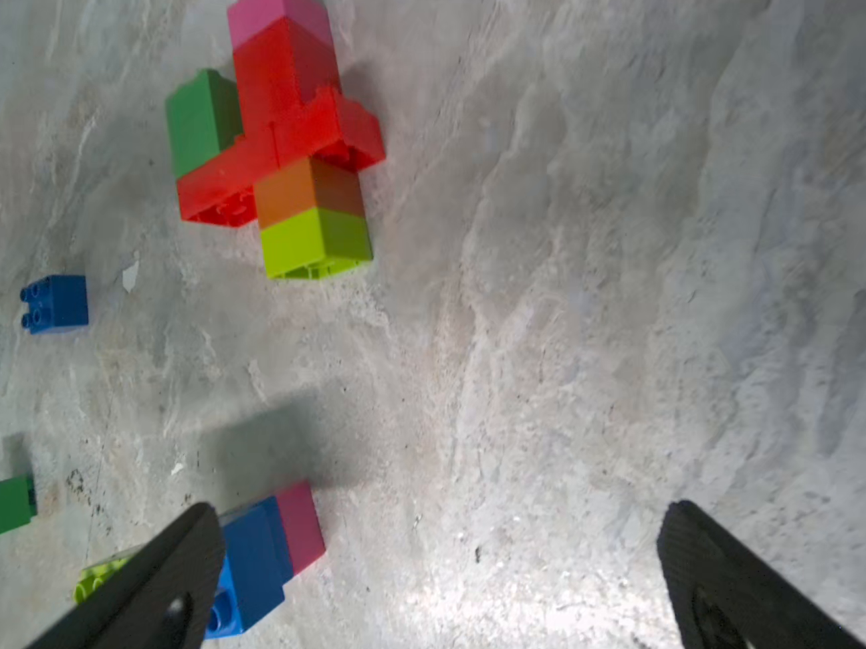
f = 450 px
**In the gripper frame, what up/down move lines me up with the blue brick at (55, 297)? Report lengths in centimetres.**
down by 5.4 centimetres

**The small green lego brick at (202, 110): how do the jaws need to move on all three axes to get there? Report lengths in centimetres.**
left by 11.1 centimetres; up by 5.6 centimetres; forward by 16.0 centimetres

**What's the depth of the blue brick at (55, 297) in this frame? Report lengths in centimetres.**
28.7 centimetres

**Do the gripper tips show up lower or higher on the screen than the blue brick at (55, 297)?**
lower

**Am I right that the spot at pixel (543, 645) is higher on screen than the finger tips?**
no

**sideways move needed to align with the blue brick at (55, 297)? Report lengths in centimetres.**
left by 24.2 centimetres

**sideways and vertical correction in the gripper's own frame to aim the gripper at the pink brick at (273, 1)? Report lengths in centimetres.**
left by 7.1 centimetres; up by 9.9 centimetres

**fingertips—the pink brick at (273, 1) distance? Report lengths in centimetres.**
20.2 centimetres

